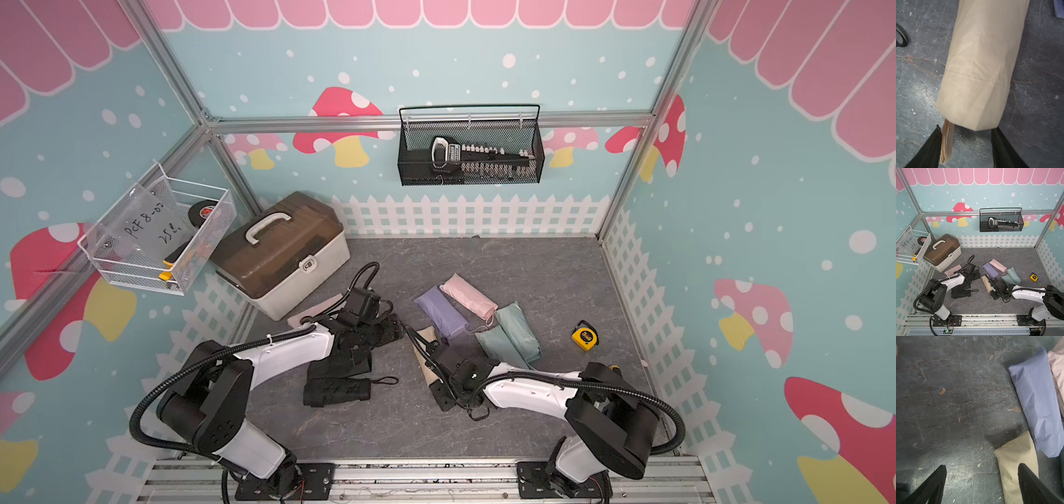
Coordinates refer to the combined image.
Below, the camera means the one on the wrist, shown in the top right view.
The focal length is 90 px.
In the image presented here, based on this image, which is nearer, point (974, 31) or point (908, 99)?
point (974, 31)

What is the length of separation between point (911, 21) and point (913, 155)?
0.171 m

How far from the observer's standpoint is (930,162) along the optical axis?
5.9 centimetres

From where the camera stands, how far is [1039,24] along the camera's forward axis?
0.121 m

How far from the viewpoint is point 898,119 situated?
114 mm

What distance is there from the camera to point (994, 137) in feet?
0.270

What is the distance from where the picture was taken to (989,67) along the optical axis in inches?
2.88

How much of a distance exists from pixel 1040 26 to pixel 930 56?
0.138 m

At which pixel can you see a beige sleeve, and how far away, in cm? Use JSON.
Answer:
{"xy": [978, 72], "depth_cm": 7.1}

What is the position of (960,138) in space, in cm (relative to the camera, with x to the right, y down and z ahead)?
(-2.6, 6.5, 11.9)

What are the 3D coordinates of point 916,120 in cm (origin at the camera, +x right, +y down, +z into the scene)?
(-8.6, 4.6, 11.6)

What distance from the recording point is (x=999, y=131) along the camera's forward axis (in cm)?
8.5

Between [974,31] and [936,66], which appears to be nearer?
[974,31]

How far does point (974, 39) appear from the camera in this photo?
0.071 metres

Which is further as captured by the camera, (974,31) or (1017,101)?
(1017,101)

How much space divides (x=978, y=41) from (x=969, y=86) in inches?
1.27

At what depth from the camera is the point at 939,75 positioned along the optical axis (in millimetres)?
116
